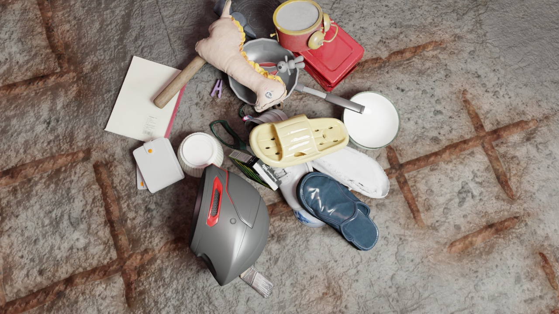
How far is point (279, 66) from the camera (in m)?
0.966
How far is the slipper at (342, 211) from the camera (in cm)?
94.4
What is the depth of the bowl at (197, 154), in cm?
97.8
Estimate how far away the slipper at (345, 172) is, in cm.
100.9
